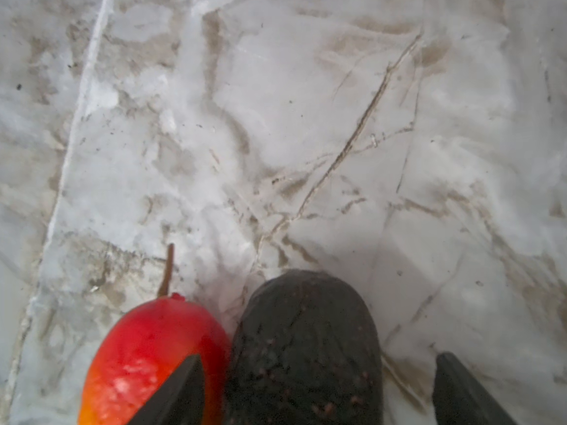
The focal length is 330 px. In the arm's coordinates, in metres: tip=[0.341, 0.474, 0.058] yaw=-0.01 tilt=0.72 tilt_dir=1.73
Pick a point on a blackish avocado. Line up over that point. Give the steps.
Blackish avocado: pixel (304, 365)
Spot straight below the gripper: (316, 370)
Offset right in the image ~ -0.001 m
Offset up in the image ~ 0.004 m
Image right, in the arm's axes = (cos(yaw), sin(yaw)) = (cos(-0.01), sin(-0.01)) = (1.000, -0.010)
Image up, in the arm's axes = (-sin(yaw), cos(yaw)) = (0.010, 1.000)
Move = offset right * image right + offset up * image up = -0.001 * (1.000, -0.010) + 0.004 * (0.010, 1.000) = (-0.001, 0.004) m
Target = tip + move = (0.341, 0.474) + (-0.001, 0.004) = (0.340, 0.478) m
Distance to move = sqrt((-0.001)**2 + 0.004**2) = 0.004 m
Lined up before the move (within 0.02 m)? 0.004 < 0.02, so yes
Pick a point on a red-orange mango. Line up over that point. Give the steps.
Red-orange mango: pixel (140, 360)
Spot straight below the gripper: (316, 370)
Offset right in the image ~ -0.051 m
Offset up in the image ~ 0.002 m
Image right, in the arm's axes = (cos(yaw), sin(yaw)) = (cos(-0.01), sin(-0.01)) = (1.000, -0.010)
Image up, in the arm's axes = (-sin(yaw), cos(yaw)) = (0.010, 1.000)
Move = offset right * image right + offset up * image up = -0.051 * (1.000, -0.010) + 0.002 * (0.010, 1.000) = (-0.051, 0.003) m
Target = tip + move = (0.341, 0.474) + (-0.051, 0.003) = (0.290, 0.477) m
Distance to move = sqrt((-0.051)**2 + 0.003**2) = 0.051 m
Lined up before the move (within 0.02 m)? 0.051 >= 0.02, so no
